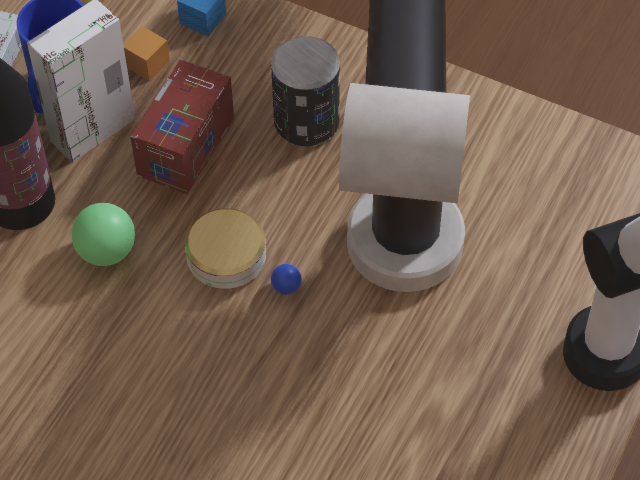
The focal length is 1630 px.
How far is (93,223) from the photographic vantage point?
169.2 centimetres

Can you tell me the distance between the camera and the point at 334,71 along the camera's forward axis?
5.732ft

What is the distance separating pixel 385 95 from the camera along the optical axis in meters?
1.382

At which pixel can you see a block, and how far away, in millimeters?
[146, 53], 1855 millimeters

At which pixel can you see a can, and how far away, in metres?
(306, 91), 1.740 metres

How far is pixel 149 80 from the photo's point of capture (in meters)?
1.879

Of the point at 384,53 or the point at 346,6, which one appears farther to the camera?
the point at 346,6

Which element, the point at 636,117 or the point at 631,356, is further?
the point at 636,117

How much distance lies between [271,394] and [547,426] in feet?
0.917

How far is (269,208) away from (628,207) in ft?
1.285

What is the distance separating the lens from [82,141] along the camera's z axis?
180.4cm

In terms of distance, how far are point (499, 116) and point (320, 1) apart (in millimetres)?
975

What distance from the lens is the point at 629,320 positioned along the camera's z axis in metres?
1.571

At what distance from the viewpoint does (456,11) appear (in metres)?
2.752

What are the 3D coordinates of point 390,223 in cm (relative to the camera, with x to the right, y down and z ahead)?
(7.2, -1.7, 166.5)

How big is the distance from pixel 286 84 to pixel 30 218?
311mm

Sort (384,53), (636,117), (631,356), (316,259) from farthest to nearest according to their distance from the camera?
(636,117) → (316,259) → (631,356) → (384,53)

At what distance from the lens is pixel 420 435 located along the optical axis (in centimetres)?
162.8

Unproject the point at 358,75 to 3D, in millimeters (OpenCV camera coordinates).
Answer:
(44, -190, 1883)
